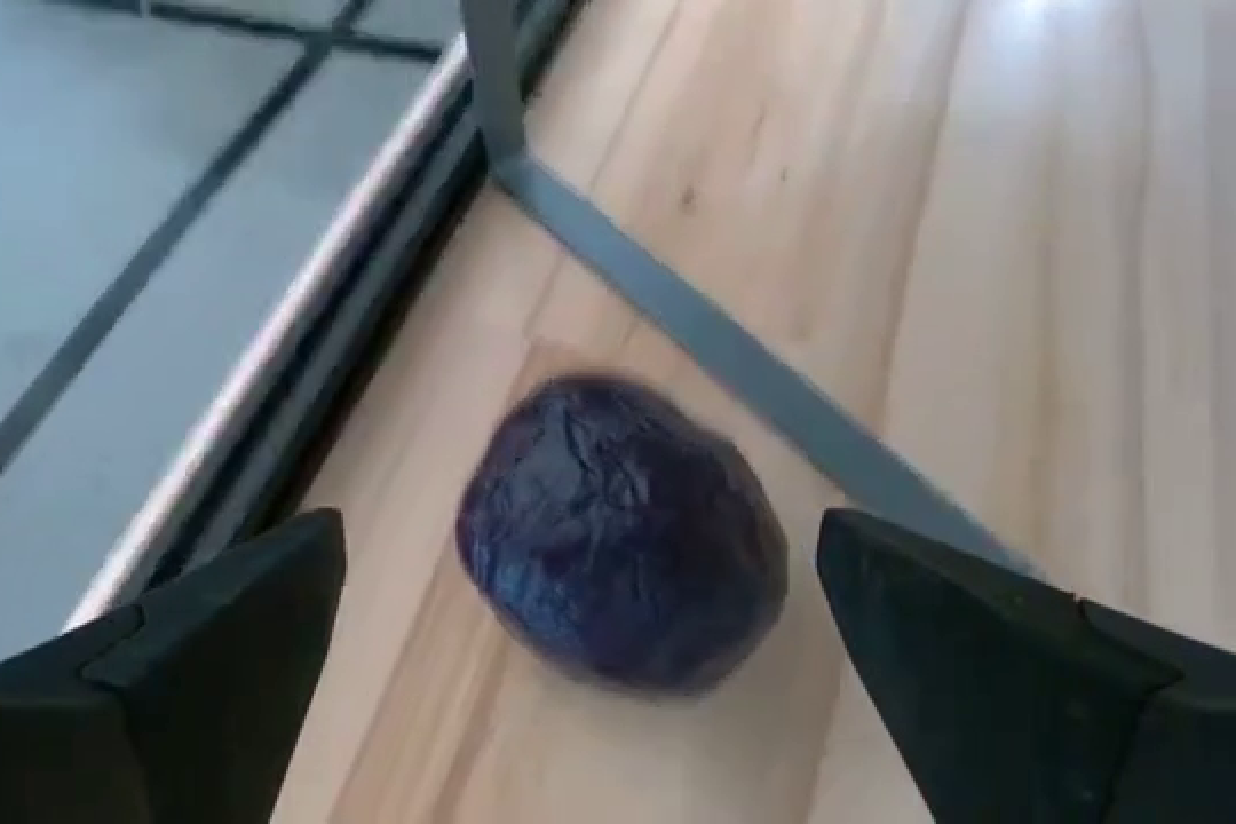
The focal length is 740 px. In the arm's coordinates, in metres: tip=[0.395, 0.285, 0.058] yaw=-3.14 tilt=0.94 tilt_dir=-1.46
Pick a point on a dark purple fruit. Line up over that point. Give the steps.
Dark purple fruit: at (623, 532)
Spot straight below the gripper: (594, 574)
Offset right in the image ~ 0.005 m
Offset up in the image ~ 0.006 m
Image right, in the arm's axes = (cos(yaw), sin(yaw)) = (cos(-3.14), sin(-3.14)) = (-1.000, -0.002)
Image up, in the arm's axes = (-sin(yaw), cos(yaw)) = (0.002, -1.000)
Move = offset right * image right + offset up * image up = 0.005 * (-1.000, -0.002) + 0.006 * (0.002, -1.000) = (-0.005, -0.006) m
Target = tip + move = (0.395, 0.285) + (-0.005, -0.006) = (0.390, 0.279) m
Distance to move = sqrt((-0.005)**2 + (-0.006)**2) = 0.008 m
Already lined up (within 0.02 m)? 0.008 < 0.02, so yes
